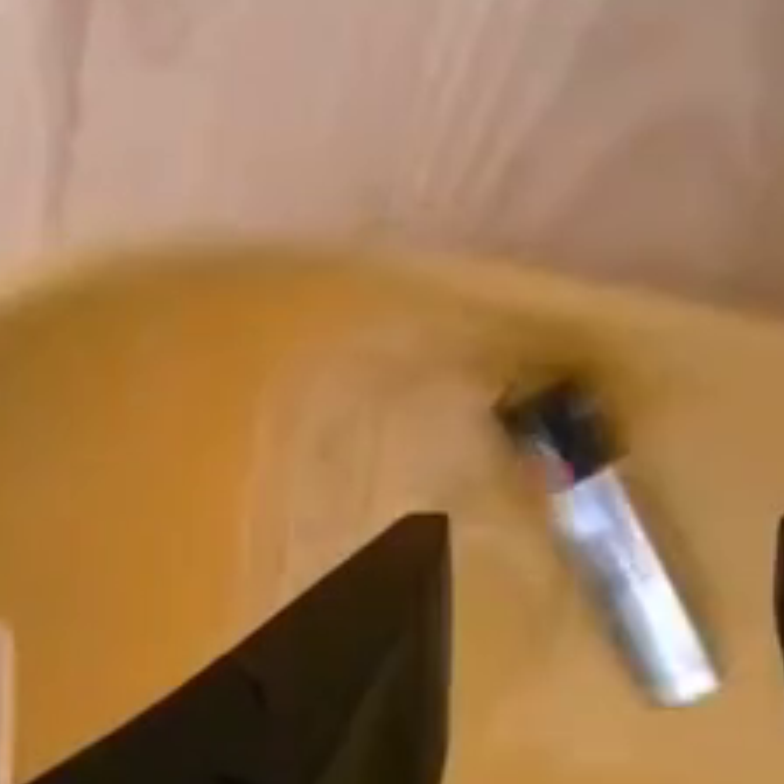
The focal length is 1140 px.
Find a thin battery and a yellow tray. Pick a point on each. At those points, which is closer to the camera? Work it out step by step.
Thin battery: pixel (554, 414), depth ≈ 16.7 cm
Yellow tray: pixel (204, 411), depth ≈ 12.0 cm
Comparison: 12.0 < 16.7
Closer to the camera: yellow tray
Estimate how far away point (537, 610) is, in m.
0.177
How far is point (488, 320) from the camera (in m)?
0.166
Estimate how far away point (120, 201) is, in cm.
16.8
